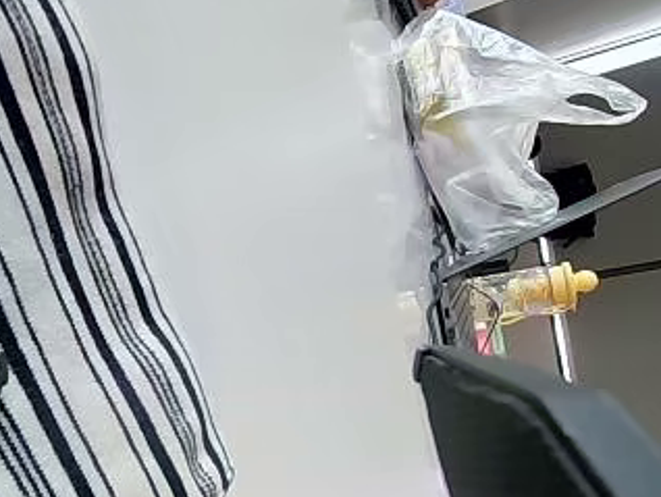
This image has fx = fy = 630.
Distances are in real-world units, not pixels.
Going straight from the spot at pixel 55,356 to the spot at pixel 491,196 covers 68 centimeters.
In camera coordinates, the spot at pixel 491,196 has a depth of 75 centimeters.
The distance between the lens and the spot at pixel 125,271 is 14 centimeters.
In terms of distance to the camera, between the spot at pixel 55,356 and the spot at pixel 190,481 the larger belongs to the spot at pixel 190,481.
Measured from the camera, the spot at pixel 148,443 is 13 centimeters away.
A string stretched from the spot at pixel 190,481 to the spot at pixel 44,69 would measure 10 centimeters.
